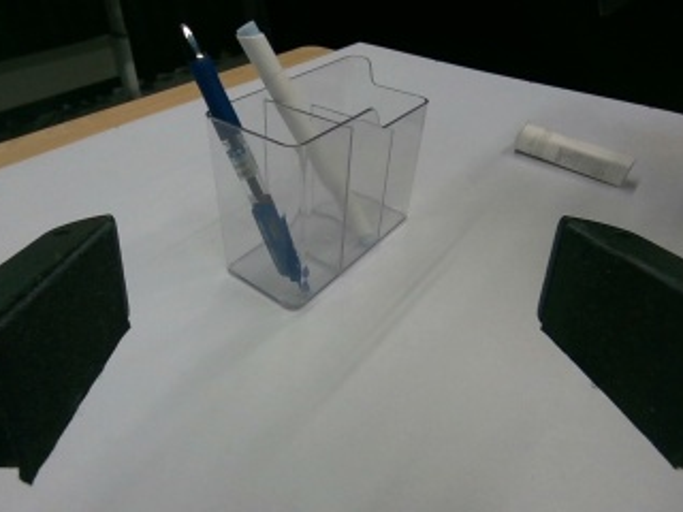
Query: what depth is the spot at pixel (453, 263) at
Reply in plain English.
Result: Relative to the camera, the spot at pixel (453, 263) sits at a depth of 304 mm.
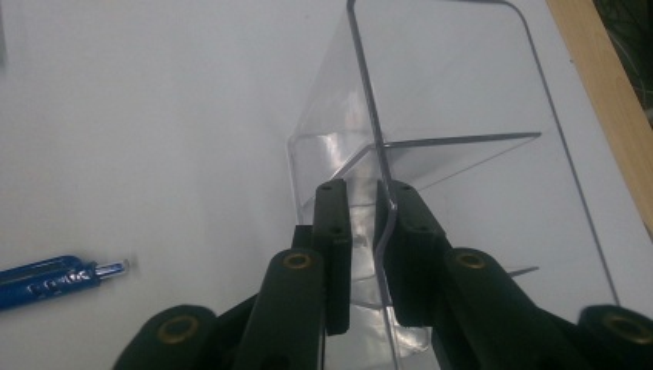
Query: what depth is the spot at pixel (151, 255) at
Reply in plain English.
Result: Relative to the camera, the spot at pixel (151, 255) sits at a depth of 150 mm.
